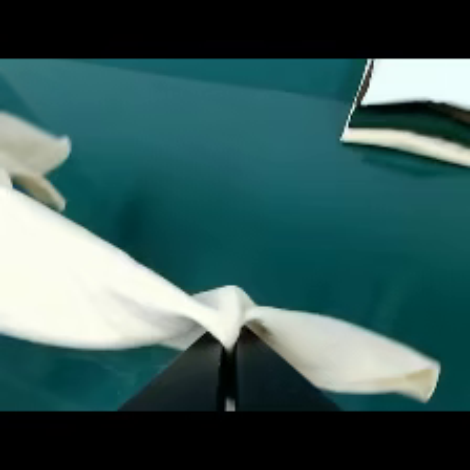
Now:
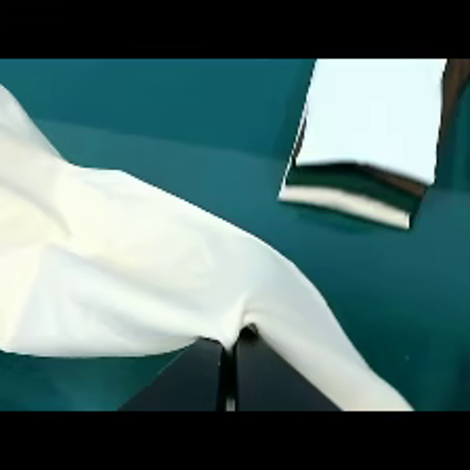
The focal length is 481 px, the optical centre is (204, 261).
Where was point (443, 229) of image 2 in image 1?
out of view
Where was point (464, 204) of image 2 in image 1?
out of view
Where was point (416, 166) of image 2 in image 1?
out of view
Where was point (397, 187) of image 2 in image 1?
out of view
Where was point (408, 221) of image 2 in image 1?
out of view
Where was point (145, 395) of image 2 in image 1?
on the gripper
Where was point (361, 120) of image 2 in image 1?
out of view
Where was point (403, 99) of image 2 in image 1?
out of view
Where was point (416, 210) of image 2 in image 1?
out of view
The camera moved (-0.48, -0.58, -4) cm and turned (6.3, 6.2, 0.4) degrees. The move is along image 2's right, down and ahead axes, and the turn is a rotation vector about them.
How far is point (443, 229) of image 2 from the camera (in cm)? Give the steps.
Match in image 1: out of view, so can't triangulate
Estimated depth ≈ 63.2 cm
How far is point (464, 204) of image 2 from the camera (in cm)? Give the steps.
Match in image 1: out of view, so can't triangulate
Estimated depth ≈ 64.5 cm
